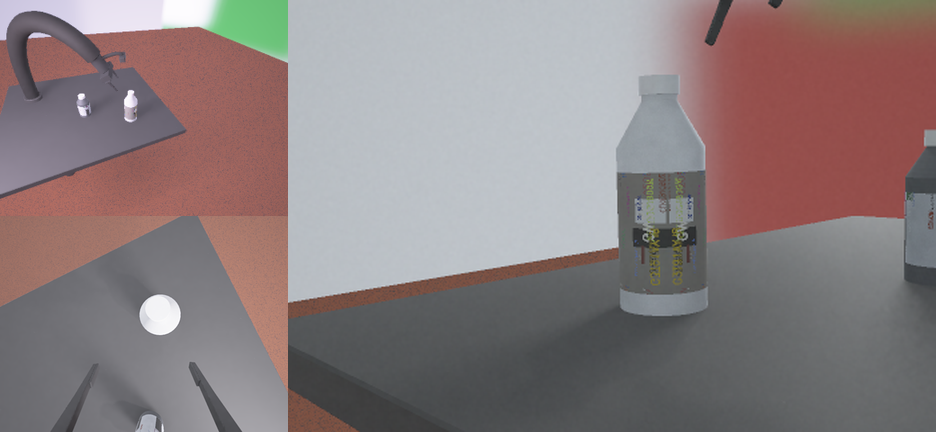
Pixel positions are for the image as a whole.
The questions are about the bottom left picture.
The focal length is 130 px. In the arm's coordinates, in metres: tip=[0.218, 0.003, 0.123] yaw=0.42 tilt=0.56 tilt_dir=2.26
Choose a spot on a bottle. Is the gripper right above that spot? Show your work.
Bottle: pixel (159, 313)
Where the gripper would land: (157, 345)
Error right in the picture: about 0.013 m
Error up in the picture: about 0.053 m
Picture right, in the arm's axes = (cos(yaw), sin(yaw)) = (cos(0.42), sin(0.42)) = (0.913, 0.408)
Picture up, in the arm's axes = (-sin(yaw), cos(yaw)) = (-0.408, 0.913)
Move = error right * picture right + error up * picture up = 0.013 * (0.913, 0.408) + 0.053 * (-0.408, 0.913) = (-0.010, 0.054) m
New position = tip + move = (0.218, 0.003) + (-0.010, 0.054) = (0.208, 0.057) m
Distance to move = sqrt((-0.010)^2 + 0.054^2) = 0.055 m
Lined up (within 0.02 m)? 0.055 >= 0.02, so no
